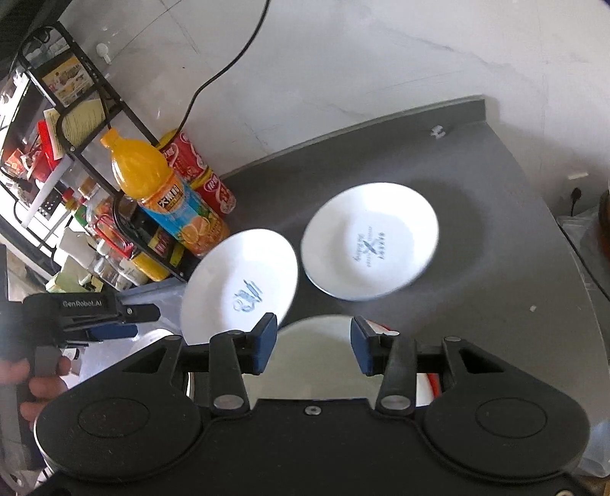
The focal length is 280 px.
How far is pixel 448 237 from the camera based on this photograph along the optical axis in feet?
1.062

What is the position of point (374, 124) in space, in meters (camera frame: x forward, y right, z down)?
(0.442, 0.100, -0.213)

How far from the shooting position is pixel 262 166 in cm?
51.9

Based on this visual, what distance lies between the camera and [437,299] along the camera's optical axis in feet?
0.944

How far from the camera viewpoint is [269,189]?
533mm

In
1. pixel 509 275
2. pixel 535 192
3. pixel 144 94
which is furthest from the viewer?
pixel 144 94

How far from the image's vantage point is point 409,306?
29.7cm

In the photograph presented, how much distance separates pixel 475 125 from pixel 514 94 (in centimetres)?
11.1

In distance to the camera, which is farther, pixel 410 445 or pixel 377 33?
pixel 377 33

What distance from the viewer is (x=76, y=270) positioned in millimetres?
532

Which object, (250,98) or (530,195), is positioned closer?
(530,195)

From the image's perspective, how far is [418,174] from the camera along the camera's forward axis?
40.1 centimetres

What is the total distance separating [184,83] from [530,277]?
57.2 cm

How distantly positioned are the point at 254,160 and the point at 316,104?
6.66 inches

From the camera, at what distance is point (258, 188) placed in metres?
0.550

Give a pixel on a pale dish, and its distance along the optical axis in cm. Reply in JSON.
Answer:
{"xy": [317, 355], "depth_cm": 23.1}

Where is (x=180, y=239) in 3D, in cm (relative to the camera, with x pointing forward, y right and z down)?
(43.2, -22.4, -1.8)

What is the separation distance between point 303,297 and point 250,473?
1.078ft
